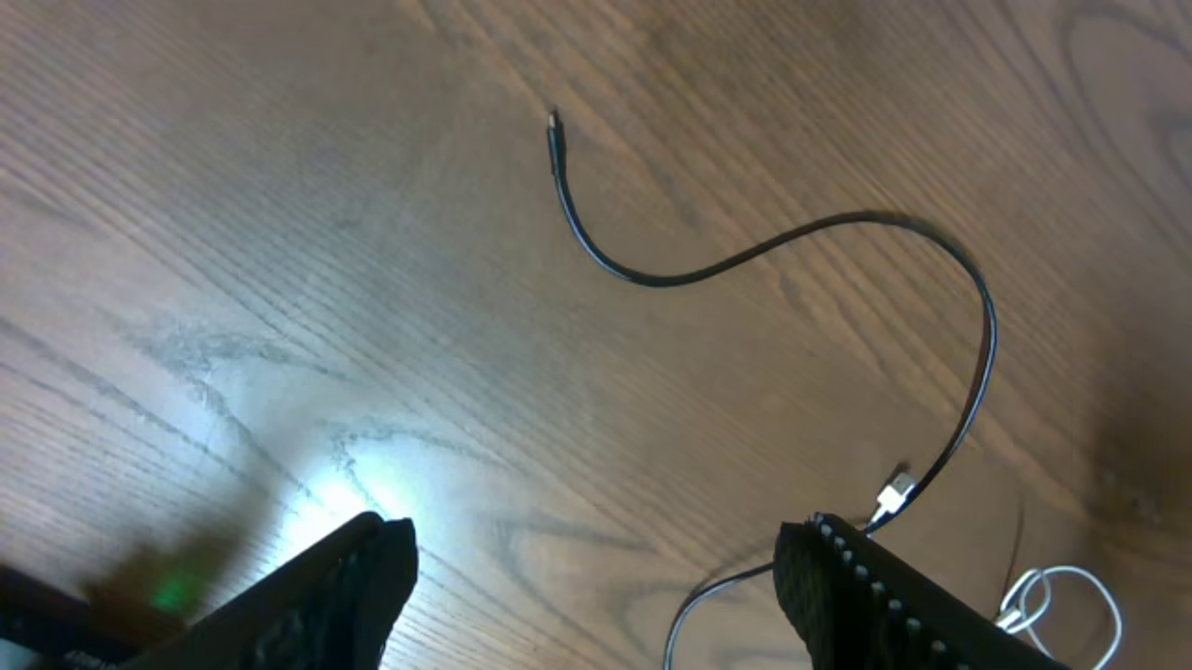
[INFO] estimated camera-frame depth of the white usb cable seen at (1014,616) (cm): 46.6
